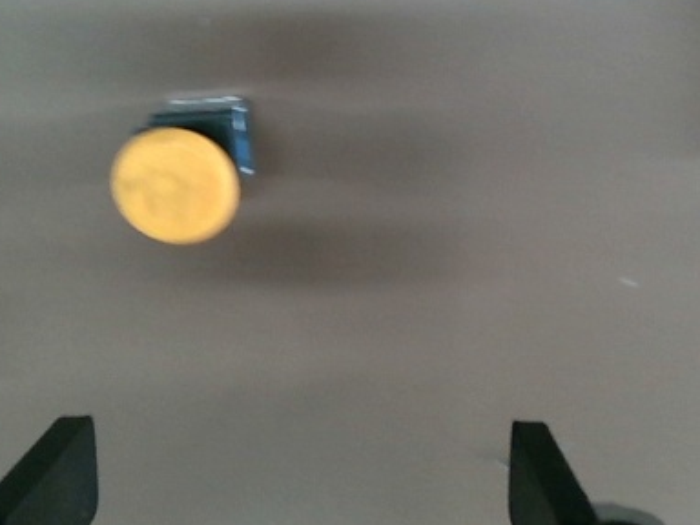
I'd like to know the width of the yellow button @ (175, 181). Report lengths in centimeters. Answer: About 4.0 cm across.
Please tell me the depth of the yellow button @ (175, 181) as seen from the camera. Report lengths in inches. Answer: 8.8 in or so.
